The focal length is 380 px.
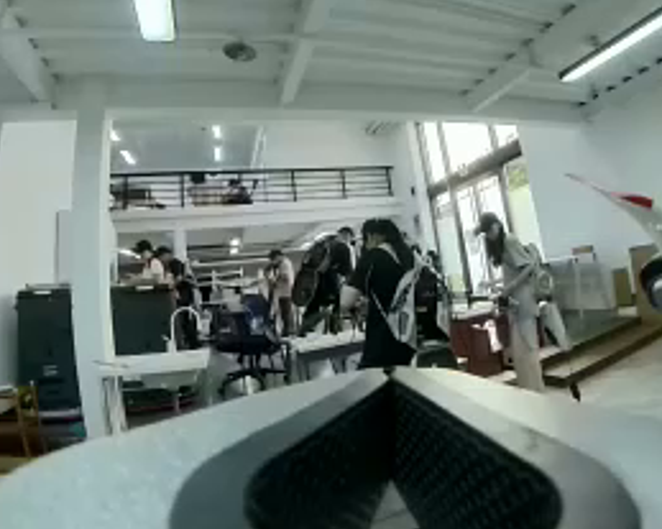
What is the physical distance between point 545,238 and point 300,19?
4.629 m

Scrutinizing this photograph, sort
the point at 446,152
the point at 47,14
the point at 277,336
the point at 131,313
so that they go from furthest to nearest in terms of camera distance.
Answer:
the point at 446,152
the point at 277,336
the point at 131,313
the point at 47,14

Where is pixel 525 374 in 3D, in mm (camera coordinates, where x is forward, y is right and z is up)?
(2974, 1569, -961)

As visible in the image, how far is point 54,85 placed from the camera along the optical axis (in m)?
2.549

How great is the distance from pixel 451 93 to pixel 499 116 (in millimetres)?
632

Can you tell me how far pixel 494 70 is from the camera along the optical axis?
121.07 inches

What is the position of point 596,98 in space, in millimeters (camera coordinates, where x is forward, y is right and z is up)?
(3800, 3292, 1967)

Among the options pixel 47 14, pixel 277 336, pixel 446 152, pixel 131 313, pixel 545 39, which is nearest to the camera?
pixel 47 14

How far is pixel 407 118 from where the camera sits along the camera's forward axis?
11.301 ft

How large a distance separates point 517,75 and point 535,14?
679 millimetres

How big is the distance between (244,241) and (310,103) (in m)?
2.819

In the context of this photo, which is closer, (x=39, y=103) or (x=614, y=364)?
(x=39, y=103)

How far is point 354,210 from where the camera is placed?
535.3 cm

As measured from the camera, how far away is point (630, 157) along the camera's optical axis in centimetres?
363.3

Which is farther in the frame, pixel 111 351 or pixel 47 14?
pixel 111 351

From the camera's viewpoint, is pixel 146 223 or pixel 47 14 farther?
pixel 146 223

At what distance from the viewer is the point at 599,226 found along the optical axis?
13.934 ft

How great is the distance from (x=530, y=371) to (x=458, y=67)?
107.25 inches

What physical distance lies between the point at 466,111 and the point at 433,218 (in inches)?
83.71

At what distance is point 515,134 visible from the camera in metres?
4.920

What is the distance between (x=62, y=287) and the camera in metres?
2.892

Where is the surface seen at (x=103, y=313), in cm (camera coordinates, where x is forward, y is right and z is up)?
(267.4, -163.6, -39.2)

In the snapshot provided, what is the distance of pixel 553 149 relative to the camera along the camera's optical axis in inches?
181.34
